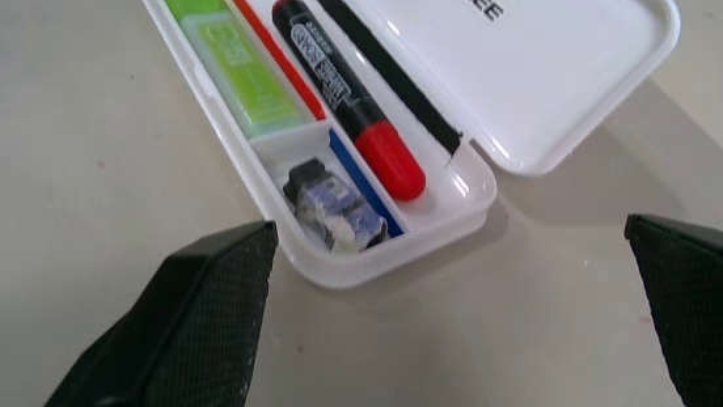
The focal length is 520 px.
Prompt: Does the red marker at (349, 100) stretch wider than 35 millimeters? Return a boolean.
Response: False

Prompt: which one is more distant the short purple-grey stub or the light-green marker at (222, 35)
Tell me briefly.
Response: The light-green marker is deeper.

